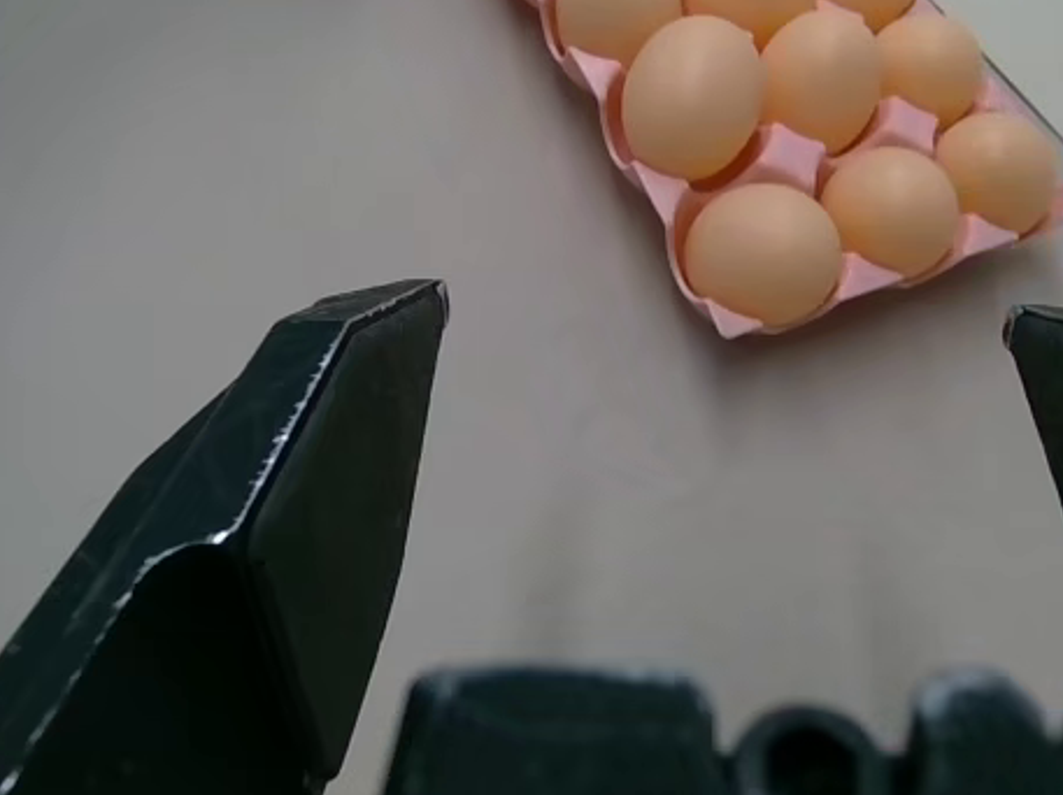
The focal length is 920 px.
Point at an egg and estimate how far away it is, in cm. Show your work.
Position in the image: (764, 256)
Edge pixels: (696, 219), (835, 283)
Size in the image = √((835 - 696)² + (283 - 219)²) = 153 px
Actual size ≈ 4.2 cm
Distance from the camera = focal length · actual size / size in the image = 920 · 4.2 / 153 = 25.3 cm
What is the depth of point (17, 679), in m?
0.05
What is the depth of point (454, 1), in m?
0.35
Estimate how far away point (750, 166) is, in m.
0.27
